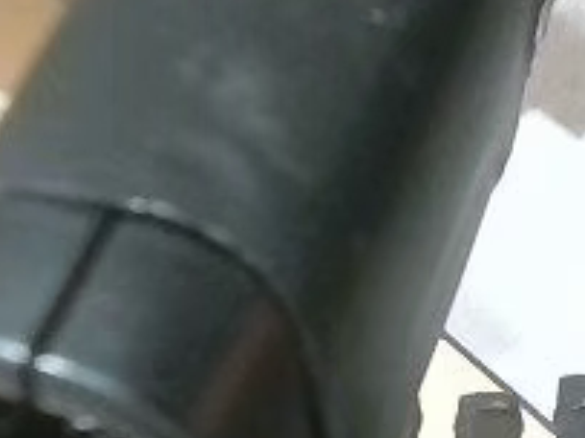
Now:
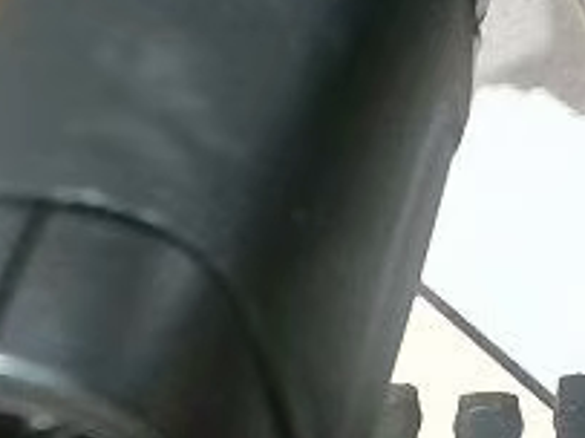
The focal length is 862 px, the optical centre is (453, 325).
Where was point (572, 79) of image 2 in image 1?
[571, 100]
